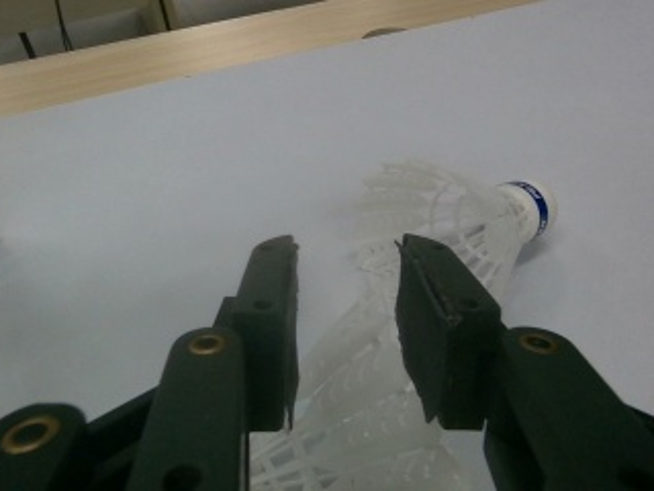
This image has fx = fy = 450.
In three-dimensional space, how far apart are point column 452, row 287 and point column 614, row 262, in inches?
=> 5.6 in.
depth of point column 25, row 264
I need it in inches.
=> 7.0 in.
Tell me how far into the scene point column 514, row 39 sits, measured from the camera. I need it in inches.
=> 11.5 in.
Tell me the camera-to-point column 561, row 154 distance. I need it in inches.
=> 8.9 in.
